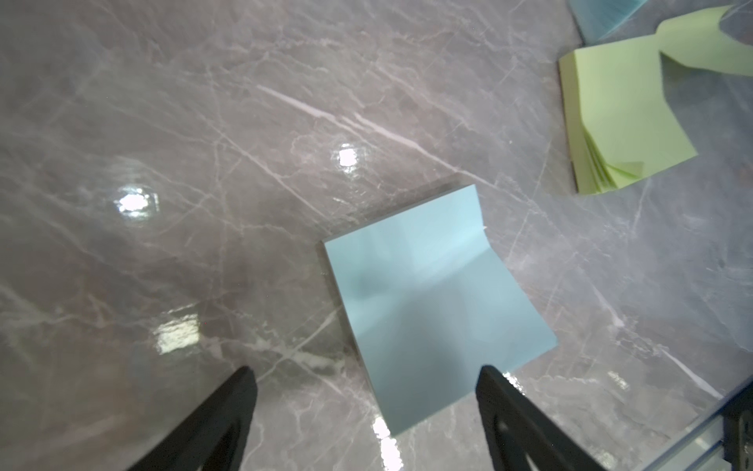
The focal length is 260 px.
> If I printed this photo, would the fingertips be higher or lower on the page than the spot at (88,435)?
Higher.
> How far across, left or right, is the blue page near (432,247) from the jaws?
Right 1.2 inches.
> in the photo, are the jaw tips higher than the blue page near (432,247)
No.
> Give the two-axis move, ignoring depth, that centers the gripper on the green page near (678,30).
Right 8.4 inches and up 4.8 inches.
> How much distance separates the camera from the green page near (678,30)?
7.1 inches.
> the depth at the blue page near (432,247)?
4.8 inches.
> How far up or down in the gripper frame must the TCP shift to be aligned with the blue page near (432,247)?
Up 1.0 inches.
